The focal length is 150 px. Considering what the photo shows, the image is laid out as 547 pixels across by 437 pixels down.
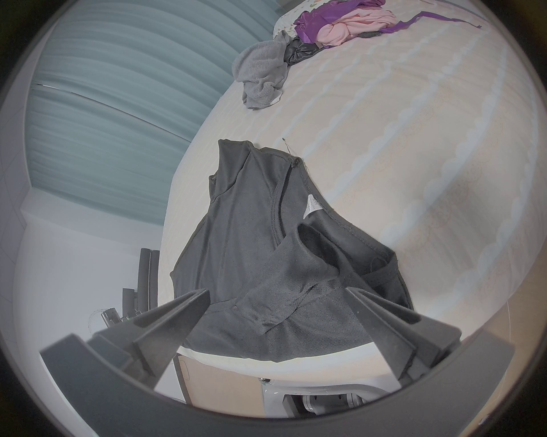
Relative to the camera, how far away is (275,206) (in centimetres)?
20.3

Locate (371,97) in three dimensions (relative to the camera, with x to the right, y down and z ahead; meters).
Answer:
(0.134, -0.165, 0.141)

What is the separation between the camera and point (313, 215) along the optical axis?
6.39 inches

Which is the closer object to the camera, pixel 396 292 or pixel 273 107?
pixel 396 292

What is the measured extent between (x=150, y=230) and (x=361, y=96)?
2.909 meters

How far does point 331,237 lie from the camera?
144mm

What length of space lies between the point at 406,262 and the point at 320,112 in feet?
0.759

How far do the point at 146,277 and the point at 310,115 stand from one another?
97.70 inches

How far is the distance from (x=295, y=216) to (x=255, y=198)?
3.31 inches

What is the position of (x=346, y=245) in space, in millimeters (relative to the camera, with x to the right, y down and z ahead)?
(72, 26, 133)

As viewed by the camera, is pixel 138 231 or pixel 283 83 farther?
pixel 138 231

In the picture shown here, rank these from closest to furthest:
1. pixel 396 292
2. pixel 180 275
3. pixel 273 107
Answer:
pixel 396 292, pixel 273 107, pixel 180 275

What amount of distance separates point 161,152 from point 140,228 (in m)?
1.428

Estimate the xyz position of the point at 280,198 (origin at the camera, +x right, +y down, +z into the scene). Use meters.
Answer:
(0.011, -0.027, 0.203)

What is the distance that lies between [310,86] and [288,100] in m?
0.055

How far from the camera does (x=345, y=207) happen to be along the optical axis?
14.7 cm

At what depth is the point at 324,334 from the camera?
11.5 centimetres

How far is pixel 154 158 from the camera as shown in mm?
1339

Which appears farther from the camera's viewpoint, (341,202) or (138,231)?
(138,231)

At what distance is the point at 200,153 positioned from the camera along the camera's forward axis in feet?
2.177

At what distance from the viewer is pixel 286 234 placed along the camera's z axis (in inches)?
7.33

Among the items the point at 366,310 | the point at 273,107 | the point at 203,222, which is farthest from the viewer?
the point at 203,222

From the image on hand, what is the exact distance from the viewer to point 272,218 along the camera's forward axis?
0.659 ft
